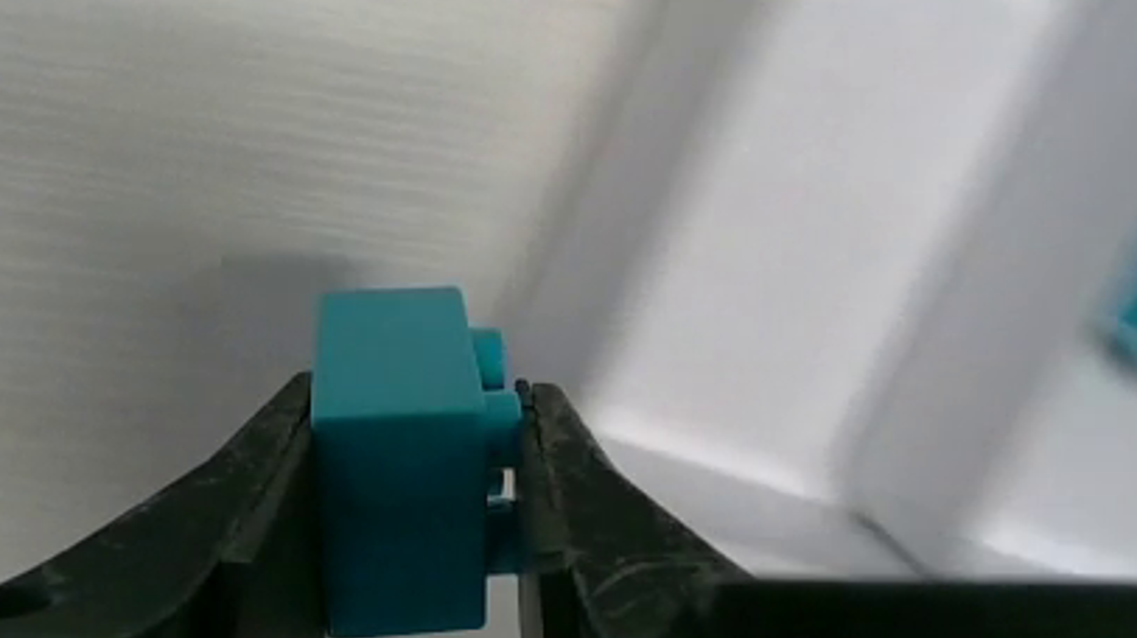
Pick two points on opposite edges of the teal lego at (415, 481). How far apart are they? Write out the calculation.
Real size ≈ 4.3 cm
Edges: (415, 289), (415, 631)
Size in the image = 631 - 289 = 342 px
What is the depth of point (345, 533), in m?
0.123
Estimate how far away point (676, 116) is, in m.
0.197
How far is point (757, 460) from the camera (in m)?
0.222
